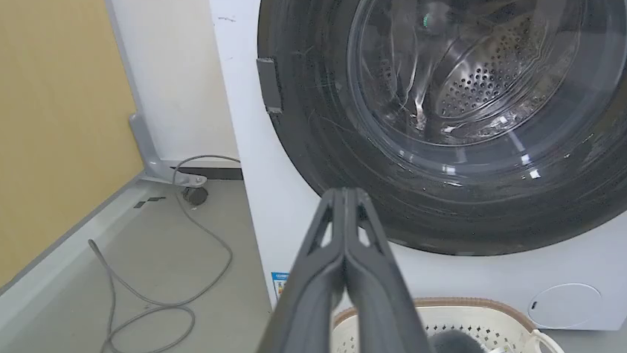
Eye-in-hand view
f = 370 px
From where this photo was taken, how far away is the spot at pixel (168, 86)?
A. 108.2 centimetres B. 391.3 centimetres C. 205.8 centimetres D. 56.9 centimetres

A

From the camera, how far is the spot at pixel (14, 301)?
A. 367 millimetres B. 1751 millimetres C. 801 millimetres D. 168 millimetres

C

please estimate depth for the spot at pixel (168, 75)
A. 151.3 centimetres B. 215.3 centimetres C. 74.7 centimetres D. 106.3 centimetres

D

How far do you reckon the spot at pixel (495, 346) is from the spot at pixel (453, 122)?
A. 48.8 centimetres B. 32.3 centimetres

B

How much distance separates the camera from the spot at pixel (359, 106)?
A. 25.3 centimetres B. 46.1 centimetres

B

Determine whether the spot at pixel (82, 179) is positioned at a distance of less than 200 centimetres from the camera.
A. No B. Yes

B

